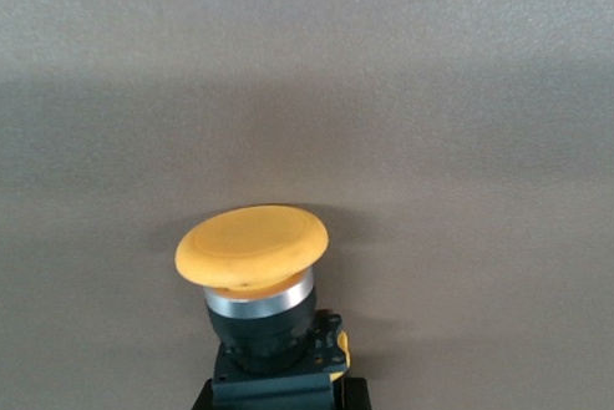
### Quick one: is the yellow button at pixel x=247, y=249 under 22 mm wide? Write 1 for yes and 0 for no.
0

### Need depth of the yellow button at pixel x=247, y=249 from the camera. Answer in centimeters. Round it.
12 cm

